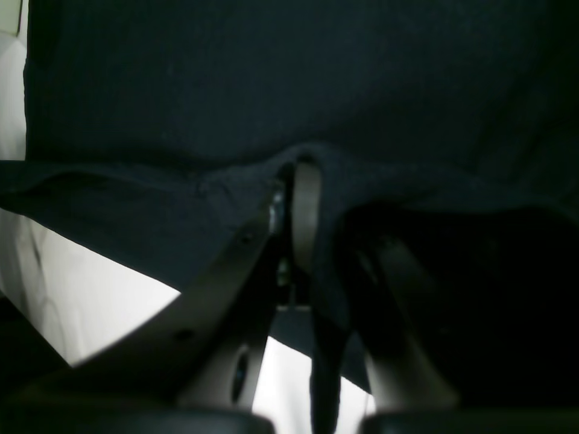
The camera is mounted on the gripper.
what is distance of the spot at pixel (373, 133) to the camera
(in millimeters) 161
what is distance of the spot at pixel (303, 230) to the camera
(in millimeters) 95
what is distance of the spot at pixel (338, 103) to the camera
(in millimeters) 173
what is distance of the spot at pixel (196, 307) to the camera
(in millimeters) 65
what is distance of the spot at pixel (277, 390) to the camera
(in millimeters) 233
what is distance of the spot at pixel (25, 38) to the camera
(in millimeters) 516
